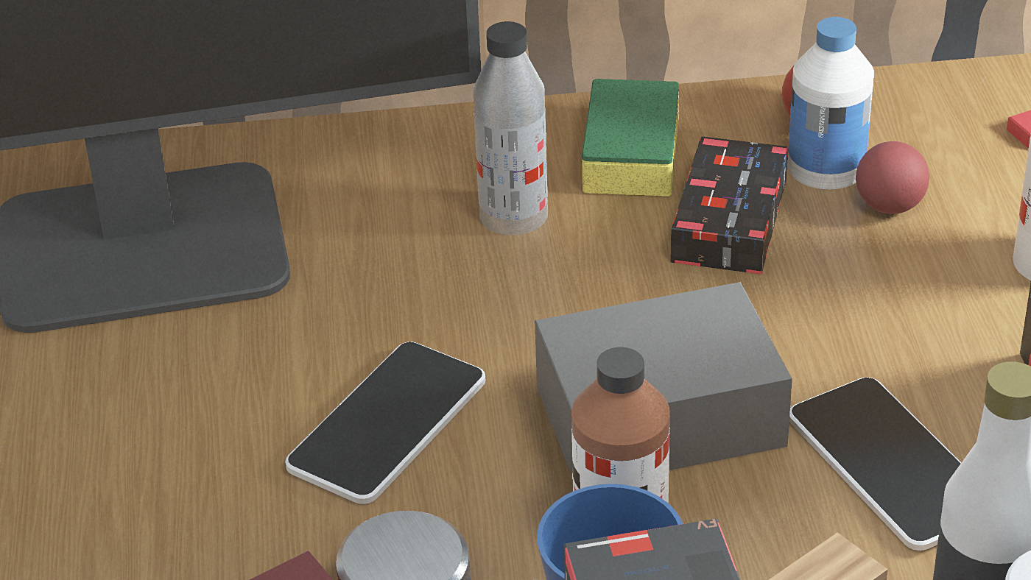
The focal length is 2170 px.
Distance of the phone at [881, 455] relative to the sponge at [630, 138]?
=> 0.37 m
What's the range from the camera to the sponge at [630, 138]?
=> 1.73 m
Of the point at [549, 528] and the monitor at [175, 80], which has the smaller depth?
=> the point at [549, 528]
